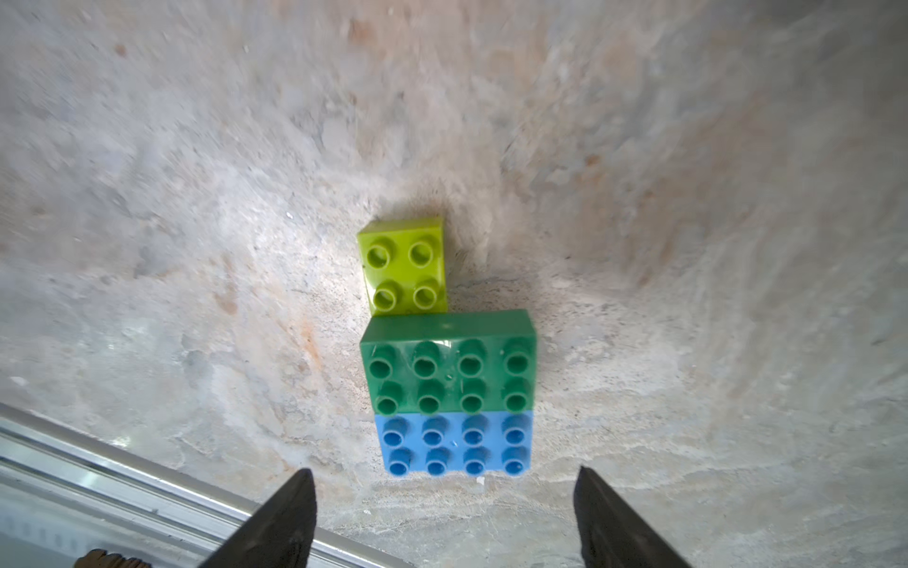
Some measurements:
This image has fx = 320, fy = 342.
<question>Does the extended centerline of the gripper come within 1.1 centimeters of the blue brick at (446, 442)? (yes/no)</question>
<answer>no</answer>
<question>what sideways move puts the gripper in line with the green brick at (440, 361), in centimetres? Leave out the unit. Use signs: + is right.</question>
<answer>-0.1</answer>
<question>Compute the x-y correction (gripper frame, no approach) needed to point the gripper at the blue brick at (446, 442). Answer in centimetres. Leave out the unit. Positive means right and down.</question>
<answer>0.2, 2.2</answer>
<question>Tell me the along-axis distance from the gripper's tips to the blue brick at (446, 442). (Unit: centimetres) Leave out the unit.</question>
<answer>3.3</answer>
